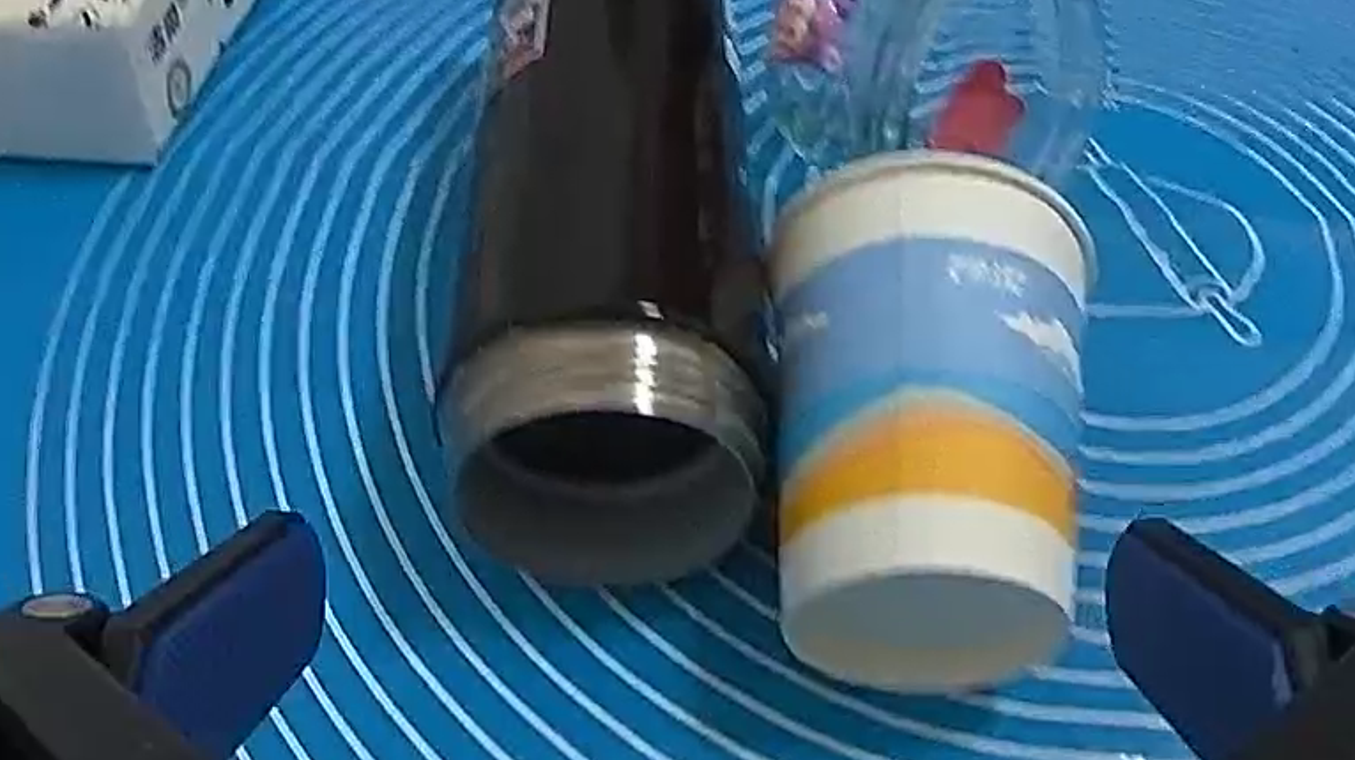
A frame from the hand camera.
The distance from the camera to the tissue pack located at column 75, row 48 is 326 millimeters.
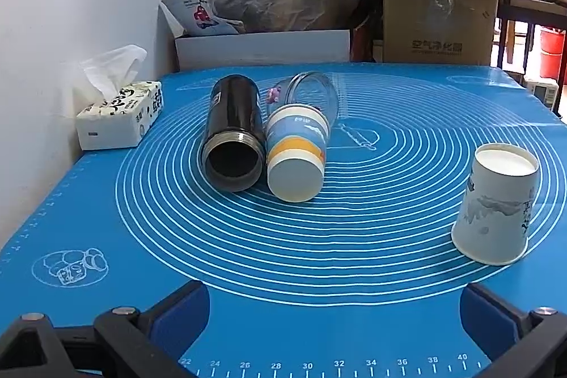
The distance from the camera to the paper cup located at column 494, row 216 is 296 millimeters.
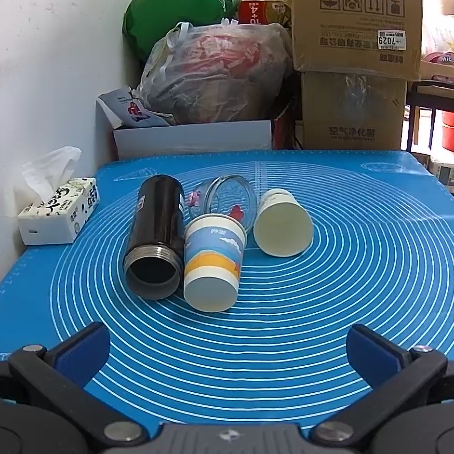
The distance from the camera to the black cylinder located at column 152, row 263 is 354 millimeters.
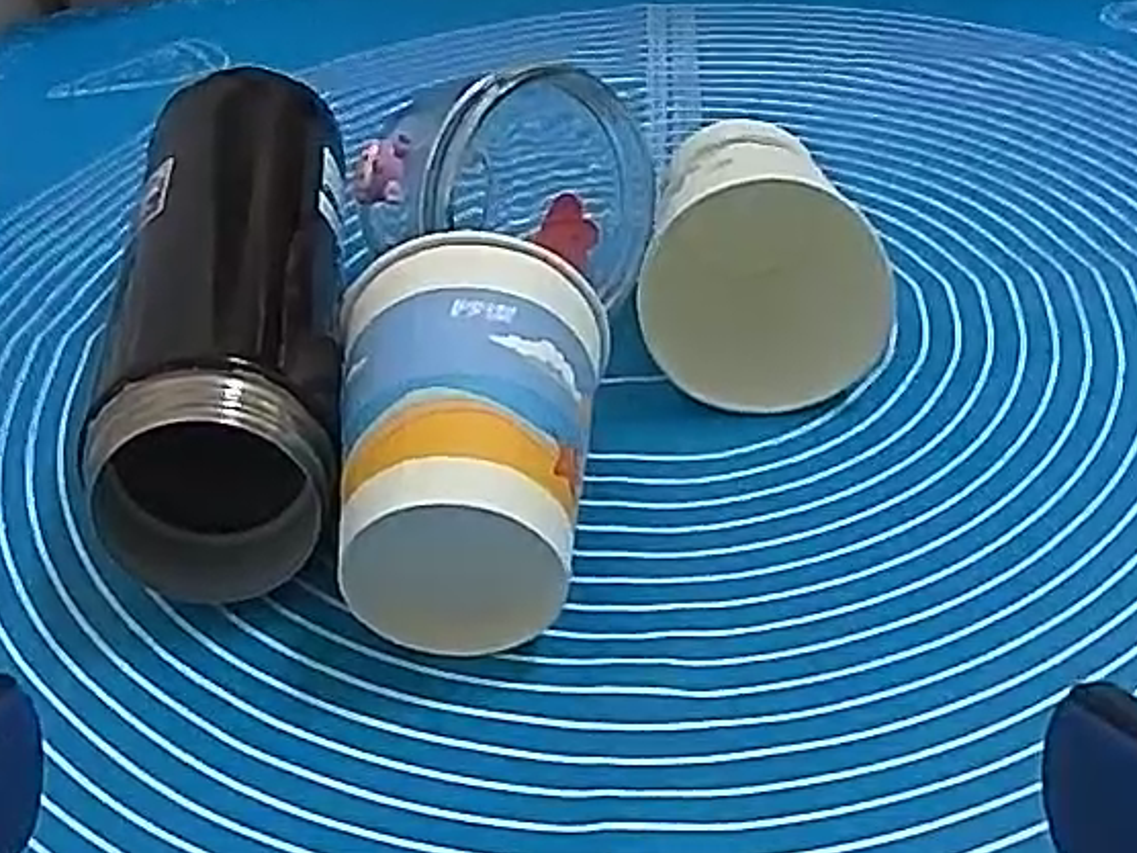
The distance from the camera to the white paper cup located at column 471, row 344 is 348 millimeters.
